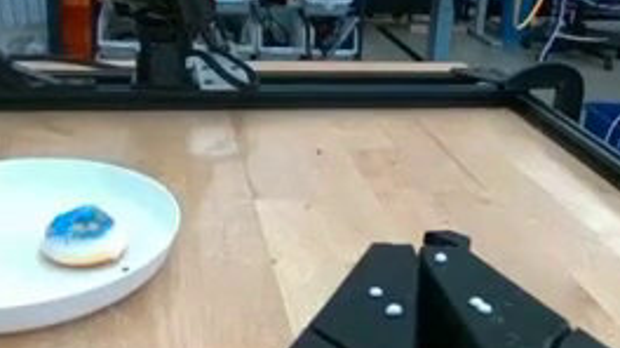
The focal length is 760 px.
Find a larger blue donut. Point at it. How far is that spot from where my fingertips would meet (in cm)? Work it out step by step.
Where the fingertips would meet: pixel (412, 258), depth ≈ 10.9 cm
Larger blue donut: pixel (78, 224), depth ≈ 45.3 cm
Ahead = object depth − fingertip depth = 45.3 − 10.9 = 34.4 cm
Right of the fingertips ≈ -16.6 cm
Down from the fingertips ≈ 3.9 cm
Total distance = √(ahead² + right² + down²) = √(34.4² + (-16.6)² + 3.9²) = 38.4 cm
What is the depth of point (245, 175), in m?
0.594
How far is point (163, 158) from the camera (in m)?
0.617
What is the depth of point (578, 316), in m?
0.432
